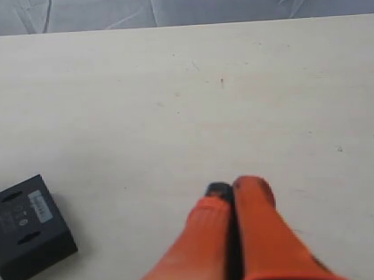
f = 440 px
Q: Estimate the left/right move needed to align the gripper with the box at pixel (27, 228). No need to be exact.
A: 0.15 meters left to line up with the box at pixel (27, 228).
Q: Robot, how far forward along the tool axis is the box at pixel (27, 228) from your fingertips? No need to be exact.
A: Looks like 0.18 meters.
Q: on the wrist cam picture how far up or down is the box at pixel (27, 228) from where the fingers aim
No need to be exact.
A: Move 0.14 meters down.
